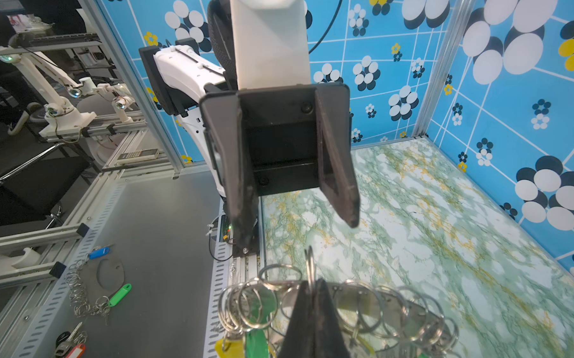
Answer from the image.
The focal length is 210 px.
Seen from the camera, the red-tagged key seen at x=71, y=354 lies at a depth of 48.6 centimeters.
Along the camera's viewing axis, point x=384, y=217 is 61.2 centimeters out.
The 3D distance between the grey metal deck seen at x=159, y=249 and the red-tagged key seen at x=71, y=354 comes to 21.7 centimeters.
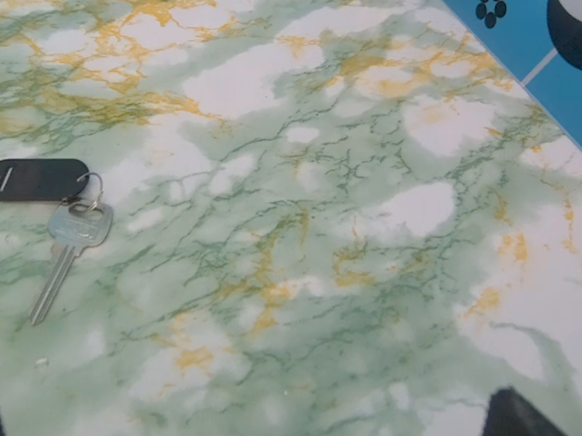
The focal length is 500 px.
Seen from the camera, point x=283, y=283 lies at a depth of 20.9 centimeters.
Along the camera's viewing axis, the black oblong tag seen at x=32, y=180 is 21.0 centimeters out.
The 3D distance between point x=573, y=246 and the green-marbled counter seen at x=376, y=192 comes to 8.8 centimeters.
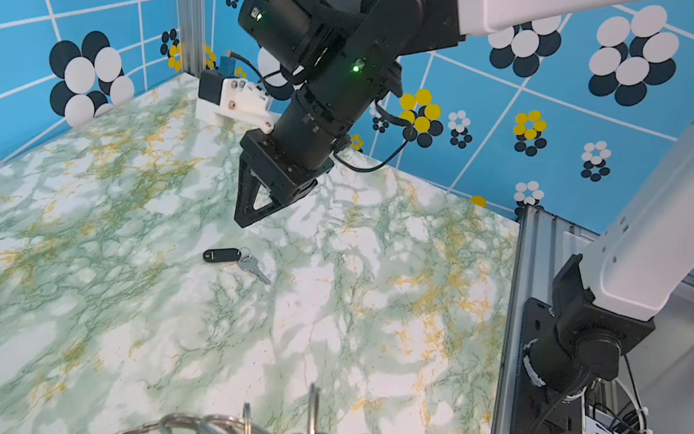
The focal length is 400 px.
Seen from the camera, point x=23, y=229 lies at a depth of 45.0 centimeters.
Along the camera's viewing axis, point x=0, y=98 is 50.6 centimeters out.
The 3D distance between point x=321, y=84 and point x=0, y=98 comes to 50.2 centimeters.
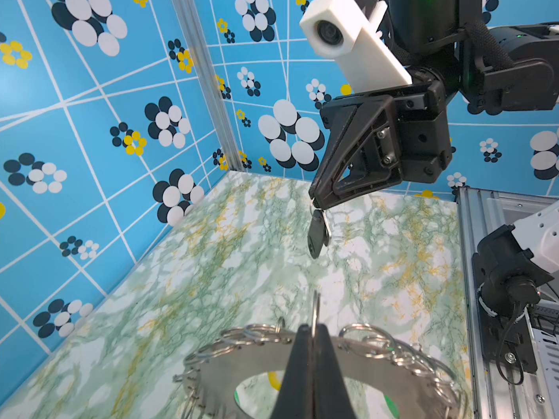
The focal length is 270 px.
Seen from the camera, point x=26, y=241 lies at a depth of 53.0 centimeters.
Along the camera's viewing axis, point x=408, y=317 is 46.7 centimeters out.
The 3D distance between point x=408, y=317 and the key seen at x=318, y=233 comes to 38.7 centimeters.
